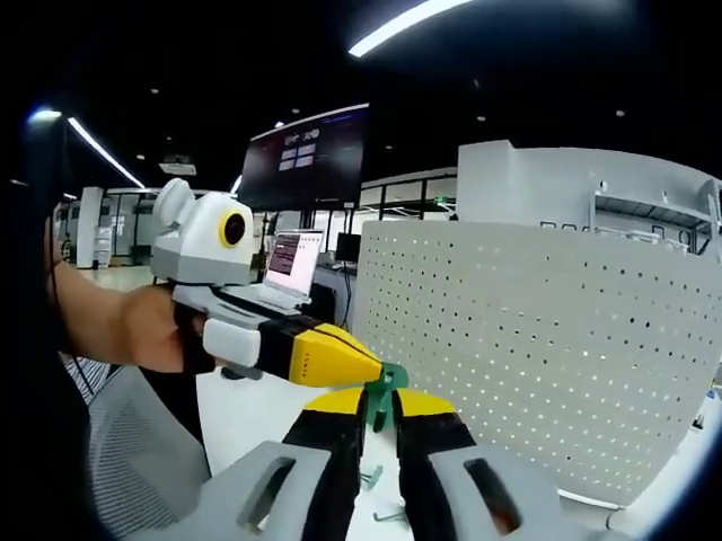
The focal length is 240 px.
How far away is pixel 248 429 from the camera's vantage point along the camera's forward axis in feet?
0.996

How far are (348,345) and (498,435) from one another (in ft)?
1.051

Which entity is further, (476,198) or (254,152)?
(476,198)

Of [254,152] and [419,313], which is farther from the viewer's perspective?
[254,152]

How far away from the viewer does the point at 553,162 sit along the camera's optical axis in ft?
6.446

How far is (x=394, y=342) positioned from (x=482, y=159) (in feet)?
9.637

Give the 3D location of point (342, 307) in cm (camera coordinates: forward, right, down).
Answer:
(260.8, -36.0, 33.5)

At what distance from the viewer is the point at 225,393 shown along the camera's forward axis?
378mm

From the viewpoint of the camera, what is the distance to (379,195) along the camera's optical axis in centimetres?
472.4

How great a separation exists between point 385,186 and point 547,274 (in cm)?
470.6

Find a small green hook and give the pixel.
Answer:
[393,375]

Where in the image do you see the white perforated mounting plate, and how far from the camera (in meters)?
(542,338), 0.242 meters

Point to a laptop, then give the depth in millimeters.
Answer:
(288, 259), 874 millimeters

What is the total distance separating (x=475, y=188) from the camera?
8.669 feet

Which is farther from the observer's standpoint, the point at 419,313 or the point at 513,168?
the point at 513,168

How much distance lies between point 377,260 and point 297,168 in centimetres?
47.9

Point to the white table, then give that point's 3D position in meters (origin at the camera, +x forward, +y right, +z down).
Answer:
[260, 411], at (0.359, -0.217, 0.255)

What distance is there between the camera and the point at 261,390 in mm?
428

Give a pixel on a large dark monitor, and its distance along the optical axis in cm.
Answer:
(310, 141), 68.6 cm

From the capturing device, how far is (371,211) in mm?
4864

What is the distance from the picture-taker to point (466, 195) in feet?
8.990

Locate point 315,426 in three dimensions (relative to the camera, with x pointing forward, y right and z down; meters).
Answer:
(0.065, -0.020, 0.049)

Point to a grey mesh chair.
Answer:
(124, 451)
